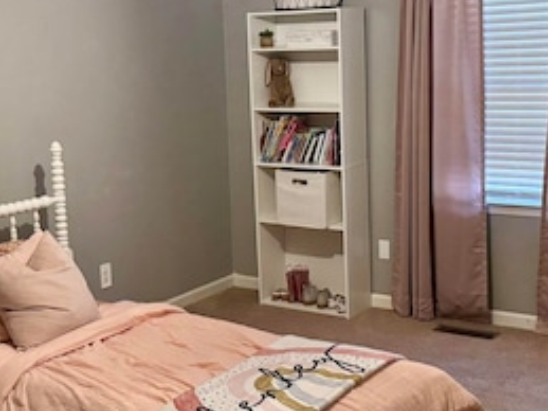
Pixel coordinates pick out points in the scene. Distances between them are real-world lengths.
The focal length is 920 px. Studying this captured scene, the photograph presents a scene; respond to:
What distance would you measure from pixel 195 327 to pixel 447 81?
2.08 metres

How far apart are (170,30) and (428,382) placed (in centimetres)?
289

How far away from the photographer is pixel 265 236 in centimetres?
555

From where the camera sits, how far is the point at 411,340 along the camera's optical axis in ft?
16.0

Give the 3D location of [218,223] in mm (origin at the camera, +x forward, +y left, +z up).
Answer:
(5830, 353, -112)

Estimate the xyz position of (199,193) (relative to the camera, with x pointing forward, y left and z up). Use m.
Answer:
(5.64, 0.46, 0.07)

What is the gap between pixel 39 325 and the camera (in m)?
3.54

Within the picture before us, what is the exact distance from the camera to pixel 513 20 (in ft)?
15.8

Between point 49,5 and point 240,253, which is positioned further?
point 240,253

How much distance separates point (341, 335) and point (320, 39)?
5.35 ft

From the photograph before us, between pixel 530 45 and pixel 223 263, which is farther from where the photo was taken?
pixel 223 263

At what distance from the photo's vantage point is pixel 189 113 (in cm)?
551

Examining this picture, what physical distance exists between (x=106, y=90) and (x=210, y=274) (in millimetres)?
1460

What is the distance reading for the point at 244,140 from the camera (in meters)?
5.84

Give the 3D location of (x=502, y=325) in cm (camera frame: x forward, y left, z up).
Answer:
(508, -124, -65)

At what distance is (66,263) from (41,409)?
858 mm

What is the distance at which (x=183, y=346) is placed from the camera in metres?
3.54

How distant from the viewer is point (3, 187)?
439cm

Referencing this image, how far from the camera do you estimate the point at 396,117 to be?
16.9 ft

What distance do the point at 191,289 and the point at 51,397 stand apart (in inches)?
99.2

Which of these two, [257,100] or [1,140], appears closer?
[1,140]
